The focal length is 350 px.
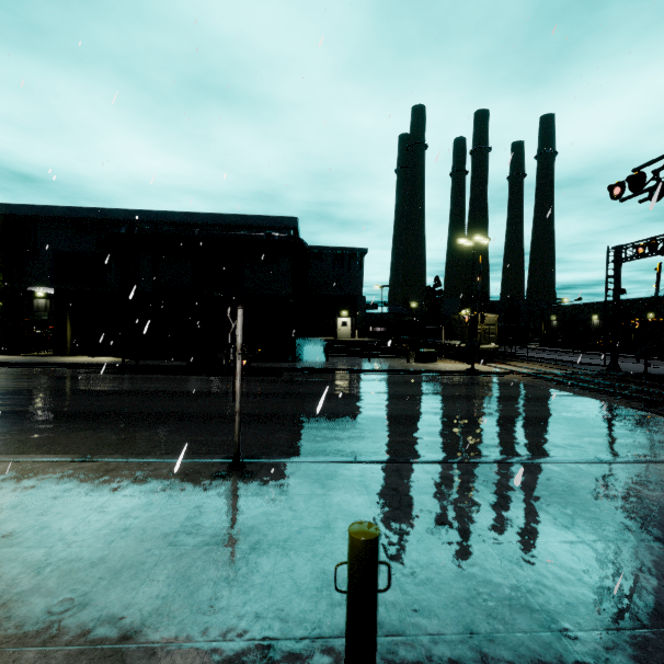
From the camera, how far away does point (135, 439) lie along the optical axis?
841 cm

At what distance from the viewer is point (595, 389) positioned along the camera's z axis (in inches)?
655

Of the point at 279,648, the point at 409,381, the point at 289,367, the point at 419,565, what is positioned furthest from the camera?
the point at 289,367

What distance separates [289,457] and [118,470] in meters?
2.94

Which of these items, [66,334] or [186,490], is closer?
[186,490]

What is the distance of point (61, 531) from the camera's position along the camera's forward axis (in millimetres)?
4199

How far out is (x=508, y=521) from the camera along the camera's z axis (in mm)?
4712

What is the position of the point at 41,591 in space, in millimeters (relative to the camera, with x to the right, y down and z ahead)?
(-2728, 2434, 3265)

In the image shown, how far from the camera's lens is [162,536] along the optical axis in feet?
13.7

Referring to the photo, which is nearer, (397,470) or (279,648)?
(279,648)

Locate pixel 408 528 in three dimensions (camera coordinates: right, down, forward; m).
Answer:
(0.98, 2.52, 4.46)

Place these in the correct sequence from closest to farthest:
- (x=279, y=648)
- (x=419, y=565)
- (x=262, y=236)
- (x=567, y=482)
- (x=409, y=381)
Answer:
(x=279, y=648) < (x=419, y=565) < (x=567, y=482) < (x=409, y=381) < (x=262, y=236)

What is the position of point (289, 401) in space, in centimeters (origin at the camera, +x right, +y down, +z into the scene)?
(-160, 265, 1325)

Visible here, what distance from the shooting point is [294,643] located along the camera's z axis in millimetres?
2785

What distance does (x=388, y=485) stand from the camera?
18.6 ft

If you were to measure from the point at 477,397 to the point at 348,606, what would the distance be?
47.1 feet

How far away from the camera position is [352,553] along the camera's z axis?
89.1 inches

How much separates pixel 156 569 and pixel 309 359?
956 inches

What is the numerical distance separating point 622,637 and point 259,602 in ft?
10.3

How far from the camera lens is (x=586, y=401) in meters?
14.8

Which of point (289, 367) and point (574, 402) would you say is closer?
point (574, 402)

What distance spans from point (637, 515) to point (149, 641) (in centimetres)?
618

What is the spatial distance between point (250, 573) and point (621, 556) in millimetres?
4208
